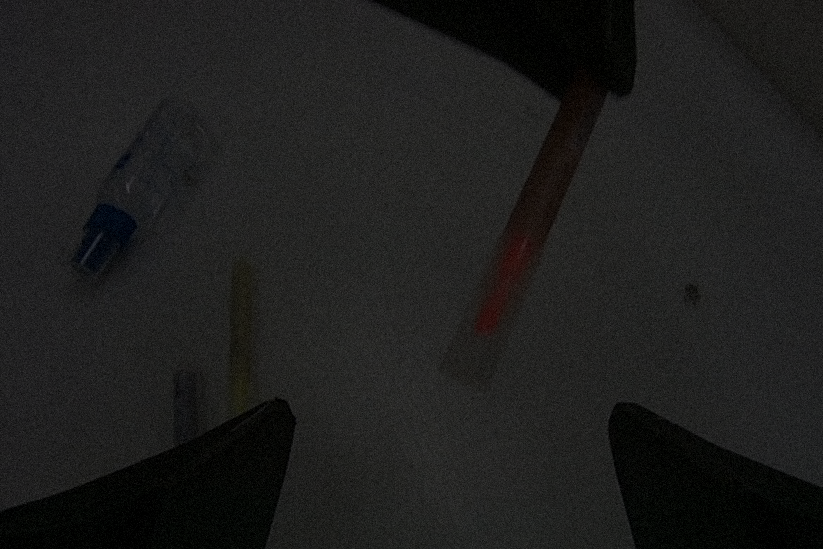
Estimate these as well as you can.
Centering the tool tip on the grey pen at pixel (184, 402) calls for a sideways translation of 14 cm left.
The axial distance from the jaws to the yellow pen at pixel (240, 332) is 12 cm.
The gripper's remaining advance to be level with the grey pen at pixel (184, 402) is 8 cm.
